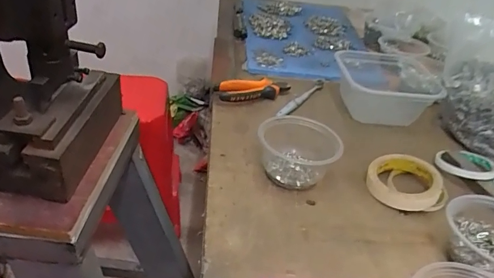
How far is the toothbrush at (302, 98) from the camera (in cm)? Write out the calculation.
Edge pixels: (277, 116), (324, 81)
Actual size across the line of sight ≈ 11.1 cm
Size in pixels = √((324 − 277)² + (116 − 81)²) = 59 px
Focal length ≈ 400 px
Depth = focal length × actual size ÷ size in pixels = 400 × 11.1 ÷ 59 = 75.3 cm
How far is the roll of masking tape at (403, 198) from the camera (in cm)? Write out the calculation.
Edge pixels: (365, 182), (443, 182)
Actual size across the line of sight ≈ 11.2 cm
Size in pixels = 443 − 365 = 78 px
Depth = focal length × actual size ÷ size in pixels = 400 × 11.2 ÷ 78 = 57.4 cm
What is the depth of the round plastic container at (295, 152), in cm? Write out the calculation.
Edge pixels: (261, 149), (344, 149)
Actual size across the line of sight ≈ 12.0 cm
Size in pixels = 344 − 261 = 83 px
Depth = focal length × actual size ÷ size in pixels = 400 × 12.0 ÷ 83 = 57.8 cm
